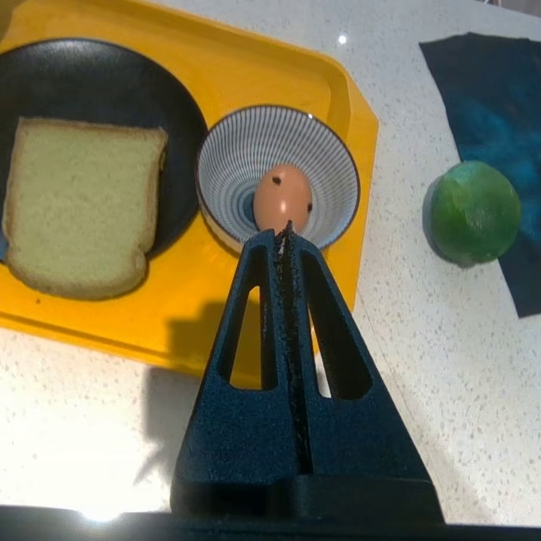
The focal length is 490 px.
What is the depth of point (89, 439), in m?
0.320
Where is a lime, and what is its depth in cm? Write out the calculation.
Pixel: (475, 201)
Edge pixels: (475, 161), (475, 263)
Span in the image = 263 - 161 = 102 px
True span ≈ 7.5 cm
Depth = focal length × true span / span in the image = 490 × 7.5 / 102 = 36.0 cm
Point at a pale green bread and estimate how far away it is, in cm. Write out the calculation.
Pixel: (84, 166)
Edge pixels: (69, 297), (91, 124)
Span in the image = √((91 - 69)² + (297 - 124)²) = 174 px
True span ≈ 12.2 cm
Depth = focal length × true span / span in the image = 490 × 12.2 / 174 = 34.4 cm
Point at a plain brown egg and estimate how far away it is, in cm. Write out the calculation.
Pixel: (281, 196)
Edge pixels: (254, 199), (311, 199)
Span in the image = 311 - 254 = 57 px
True span ≈ 4.0 cm
Depth = focal length × true span / span in the image = 490 × 4.0 / 57 = 34.4 cm
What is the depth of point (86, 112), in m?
0.372
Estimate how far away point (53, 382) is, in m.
0.328
